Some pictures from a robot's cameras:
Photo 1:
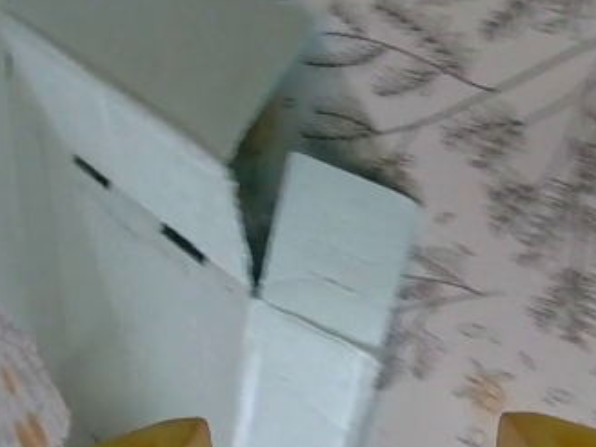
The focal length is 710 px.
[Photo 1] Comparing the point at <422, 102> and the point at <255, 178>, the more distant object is the point at <255, 178>.
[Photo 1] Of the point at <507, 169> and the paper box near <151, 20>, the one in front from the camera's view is the point at <507, 169>.
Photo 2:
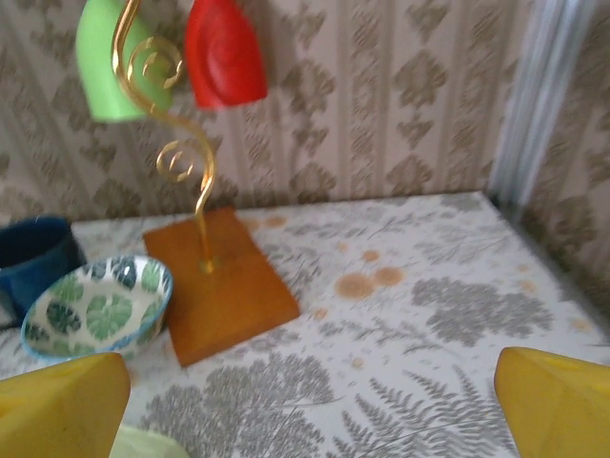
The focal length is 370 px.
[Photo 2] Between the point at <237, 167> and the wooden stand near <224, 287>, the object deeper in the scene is the point at <237, 167>.
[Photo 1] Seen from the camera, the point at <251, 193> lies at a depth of 8.0 inches.
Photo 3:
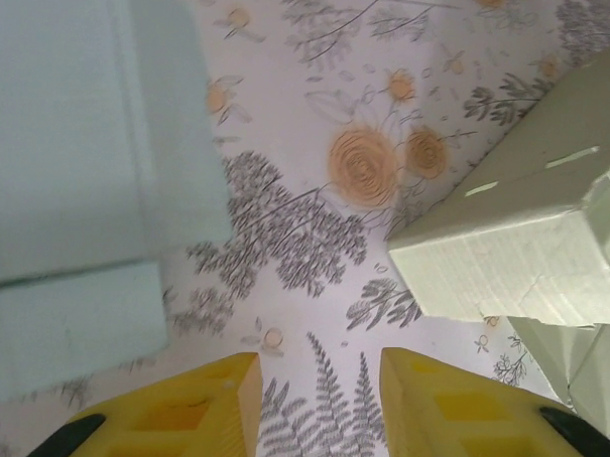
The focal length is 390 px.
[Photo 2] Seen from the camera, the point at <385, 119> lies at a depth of 19.4 inches.
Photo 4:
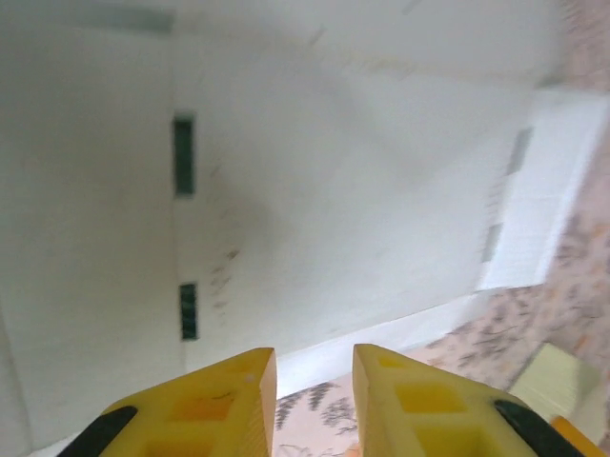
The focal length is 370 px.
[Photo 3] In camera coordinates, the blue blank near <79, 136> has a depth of 4.7 inches.
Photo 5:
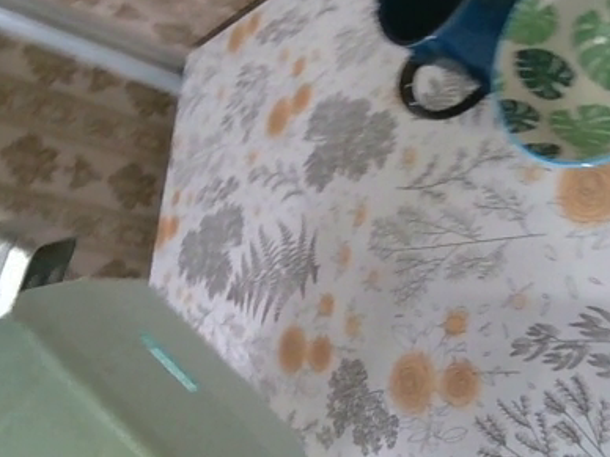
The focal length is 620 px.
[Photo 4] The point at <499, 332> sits 10.3 inches from the camera.
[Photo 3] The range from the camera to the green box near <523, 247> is 4.9 inches.
